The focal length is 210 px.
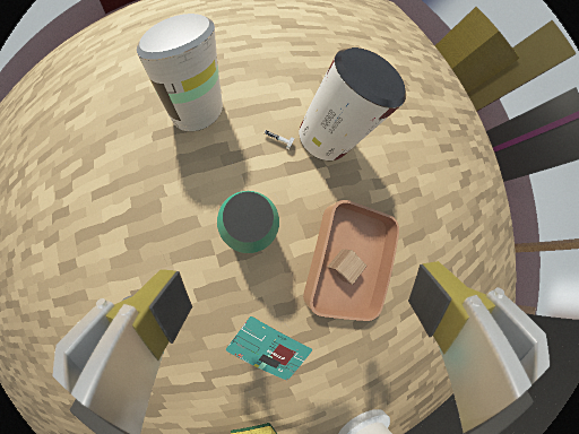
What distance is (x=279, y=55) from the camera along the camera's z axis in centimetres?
24.8

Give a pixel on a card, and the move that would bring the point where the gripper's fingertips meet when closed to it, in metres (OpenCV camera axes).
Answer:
(268, 348), offset (-0.028, 0.115, 0.117)

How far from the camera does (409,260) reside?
0.811ft

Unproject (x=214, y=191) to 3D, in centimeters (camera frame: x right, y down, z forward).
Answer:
(-8.0, -2.7, 20.9)

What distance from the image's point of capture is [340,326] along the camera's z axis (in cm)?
21.8

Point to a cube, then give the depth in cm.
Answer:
(347, 266), 19.8 cm

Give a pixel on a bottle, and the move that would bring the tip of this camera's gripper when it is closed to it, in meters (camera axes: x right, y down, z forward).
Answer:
(248, 222), offset (-0.028, -0.029, 0.038)

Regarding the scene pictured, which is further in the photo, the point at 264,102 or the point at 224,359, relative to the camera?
the point at 264,102

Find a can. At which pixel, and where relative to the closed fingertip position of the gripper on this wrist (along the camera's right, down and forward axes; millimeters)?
[351, 103], offset (41, -115, 51)

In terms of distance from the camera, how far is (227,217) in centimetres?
11.7

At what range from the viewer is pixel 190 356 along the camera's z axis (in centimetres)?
18.0

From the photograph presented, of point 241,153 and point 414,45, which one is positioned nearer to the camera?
point 241,153

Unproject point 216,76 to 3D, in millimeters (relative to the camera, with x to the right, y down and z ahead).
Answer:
(-69, -133, 156)

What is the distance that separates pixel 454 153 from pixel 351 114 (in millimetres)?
315

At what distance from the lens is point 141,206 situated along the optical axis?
7.50 inches

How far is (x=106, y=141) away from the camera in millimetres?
186

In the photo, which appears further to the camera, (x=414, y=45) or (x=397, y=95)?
(x=414, y=45)

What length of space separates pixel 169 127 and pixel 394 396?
515 millimetres

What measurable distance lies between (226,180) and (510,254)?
2.299 feet

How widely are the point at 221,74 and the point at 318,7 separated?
0.322m

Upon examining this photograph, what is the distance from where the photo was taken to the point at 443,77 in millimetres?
345

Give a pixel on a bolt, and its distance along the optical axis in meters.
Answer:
[279, 139], 0.221 meters

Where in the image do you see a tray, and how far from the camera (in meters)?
[369,244], 0.233 meters
